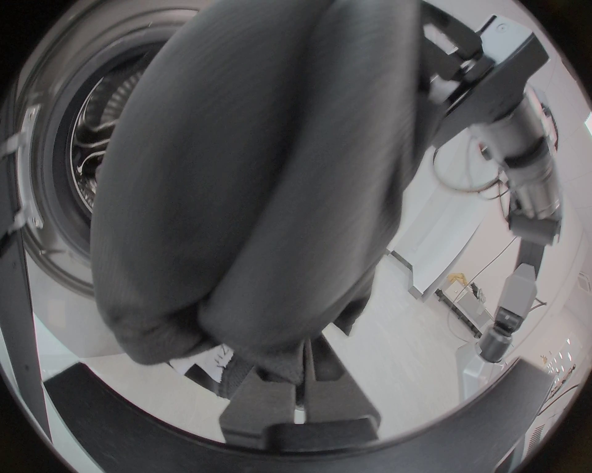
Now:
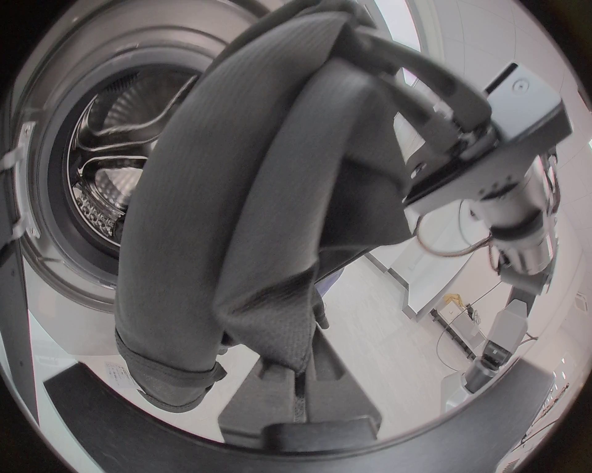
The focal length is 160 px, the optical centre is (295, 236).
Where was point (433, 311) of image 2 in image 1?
[438, 291]
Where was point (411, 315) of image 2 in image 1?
[417, 295]
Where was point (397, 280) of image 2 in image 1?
[400, 262]
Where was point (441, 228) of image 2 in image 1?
[441, 208]
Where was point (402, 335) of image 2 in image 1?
[410, 315]
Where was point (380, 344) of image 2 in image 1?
[389, 324]
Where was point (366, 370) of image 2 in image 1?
[378, 350]
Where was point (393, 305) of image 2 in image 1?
[399, 286]
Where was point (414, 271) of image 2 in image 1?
[417, 252]
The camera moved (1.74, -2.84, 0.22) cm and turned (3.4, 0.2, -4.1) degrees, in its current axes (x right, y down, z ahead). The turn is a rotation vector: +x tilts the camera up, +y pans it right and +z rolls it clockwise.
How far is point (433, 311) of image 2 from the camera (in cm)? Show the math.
Match in image 1: (438, 291)
Lens distortion: too large to triangulate
Depth by eye ≈ 172.0 cm
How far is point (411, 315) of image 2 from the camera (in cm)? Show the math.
Match in image 1: (417, 295)
Lens distortion: too large to triangulate
Depth by eye ≈ 132.3 cm
